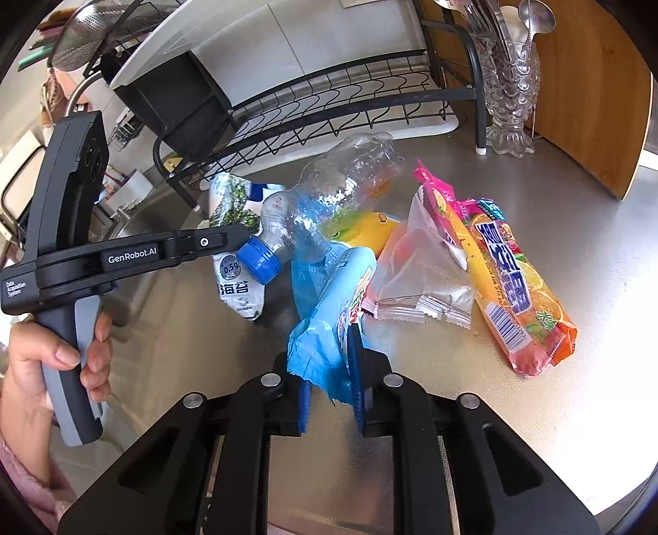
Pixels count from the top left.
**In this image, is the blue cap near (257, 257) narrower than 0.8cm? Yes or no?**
No.

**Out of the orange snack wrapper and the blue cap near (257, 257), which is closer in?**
The orange snack wrapper.

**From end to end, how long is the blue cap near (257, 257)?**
2.8cm.

